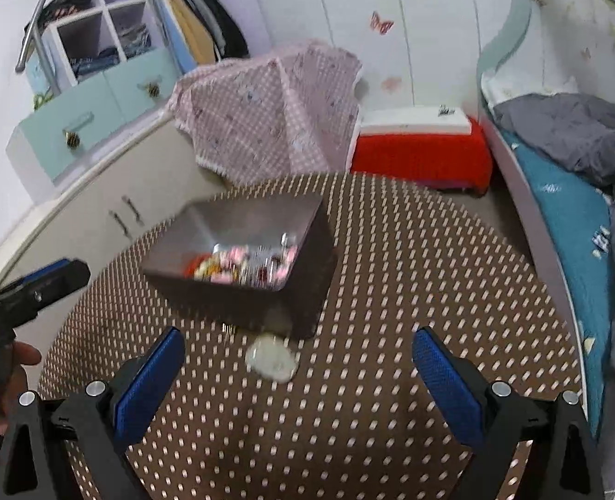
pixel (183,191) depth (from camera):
102 cm
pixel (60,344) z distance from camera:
25 cm
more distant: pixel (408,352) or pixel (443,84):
pixel (443,84)
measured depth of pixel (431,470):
12 cm
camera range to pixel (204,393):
19 cm
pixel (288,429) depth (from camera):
16 cm
